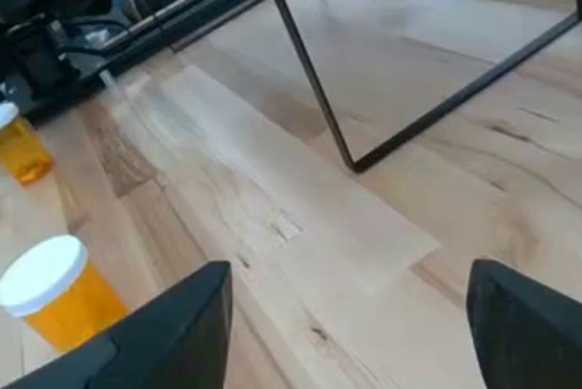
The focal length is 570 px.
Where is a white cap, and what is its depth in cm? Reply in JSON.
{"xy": [44, 270], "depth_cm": 26.8}
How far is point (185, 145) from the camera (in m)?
0.476
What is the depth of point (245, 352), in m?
0.273
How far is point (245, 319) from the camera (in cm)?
29.0
